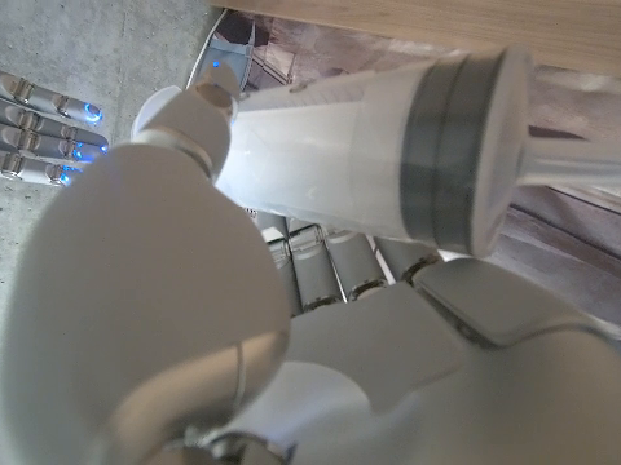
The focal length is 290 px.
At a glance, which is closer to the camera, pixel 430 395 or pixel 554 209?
pixel 430 395

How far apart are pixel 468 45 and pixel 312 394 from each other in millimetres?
562

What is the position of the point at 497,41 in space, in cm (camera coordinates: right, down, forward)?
(26.1, -24.6, 42.3)

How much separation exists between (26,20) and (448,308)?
2.984 feet

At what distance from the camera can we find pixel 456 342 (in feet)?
0.202

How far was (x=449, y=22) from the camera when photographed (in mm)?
422

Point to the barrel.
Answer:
(339, 144)

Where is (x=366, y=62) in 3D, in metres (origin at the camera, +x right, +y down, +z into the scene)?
(0.106, -0.300, 0.567)

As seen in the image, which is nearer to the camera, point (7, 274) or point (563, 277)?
point (563, 277)

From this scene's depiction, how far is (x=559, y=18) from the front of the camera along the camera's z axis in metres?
0.328

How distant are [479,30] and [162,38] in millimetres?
767

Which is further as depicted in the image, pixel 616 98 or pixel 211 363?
pixel 616 98

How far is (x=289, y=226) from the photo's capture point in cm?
13.1

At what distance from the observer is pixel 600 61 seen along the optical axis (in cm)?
37.5

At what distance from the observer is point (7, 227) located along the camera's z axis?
69.7 centimetres

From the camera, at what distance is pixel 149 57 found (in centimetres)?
77.5

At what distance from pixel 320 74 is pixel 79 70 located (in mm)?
576

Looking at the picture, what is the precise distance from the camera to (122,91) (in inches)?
29.88
